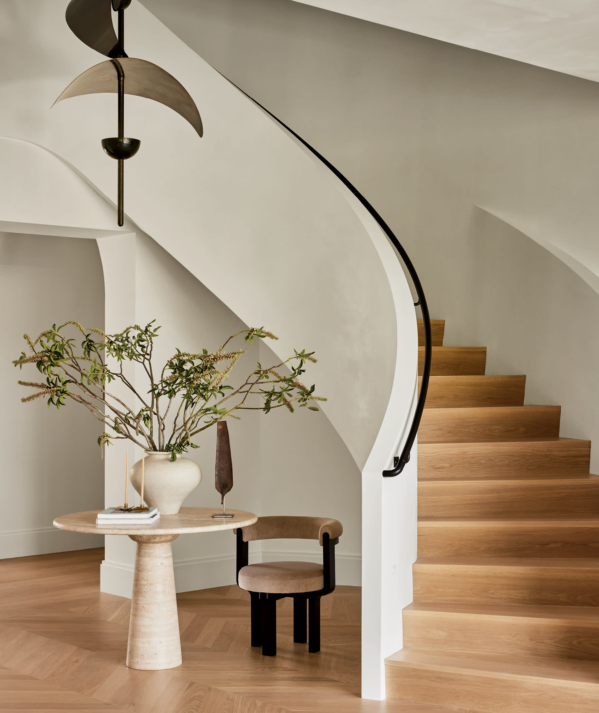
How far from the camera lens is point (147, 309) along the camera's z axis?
5586mm

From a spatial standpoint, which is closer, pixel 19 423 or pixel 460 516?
pixel 460 516

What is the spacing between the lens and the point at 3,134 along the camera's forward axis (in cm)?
509

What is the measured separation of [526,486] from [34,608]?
11.2 feet

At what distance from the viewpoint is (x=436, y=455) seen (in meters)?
4.69

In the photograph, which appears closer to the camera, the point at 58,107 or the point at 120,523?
the point at 120,523

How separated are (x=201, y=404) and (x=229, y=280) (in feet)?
4.23

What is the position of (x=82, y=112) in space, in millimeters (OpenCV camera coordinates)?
(-1468, -1656, 5133)

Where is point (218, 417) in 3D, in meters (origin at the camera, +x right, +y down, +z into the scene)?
(-0.44, 0.33, 4.14)

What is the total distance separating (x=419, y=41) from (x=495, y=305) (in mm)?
2431

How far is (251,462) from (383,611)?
2.77m

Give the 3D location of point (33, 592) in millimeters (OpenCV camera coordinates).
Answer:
(-1993, 1768, 5680)

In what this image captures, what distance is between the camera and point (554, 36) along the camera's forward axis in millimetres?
3770

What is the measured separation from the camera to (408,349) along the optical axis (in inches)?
166

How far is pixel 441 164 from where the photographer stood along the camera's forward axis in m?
6.48

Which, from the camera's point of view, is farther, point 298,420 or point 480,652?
point 298,420

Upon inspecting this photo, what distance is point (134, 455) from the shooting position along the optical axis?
5438 mm

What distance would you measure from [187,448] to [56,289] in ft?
8.84

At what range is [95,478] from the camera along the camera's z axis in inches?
293

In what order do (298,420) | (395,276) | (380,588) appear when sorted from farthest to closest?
(298,420)
(395,276)
(380,588)

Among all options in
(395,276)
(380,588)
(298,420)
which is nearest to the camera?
(380,588)

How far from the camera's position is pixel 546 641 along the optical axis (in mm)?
3641

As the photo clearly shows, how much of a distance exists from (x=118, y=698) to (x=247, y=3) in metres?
5.56
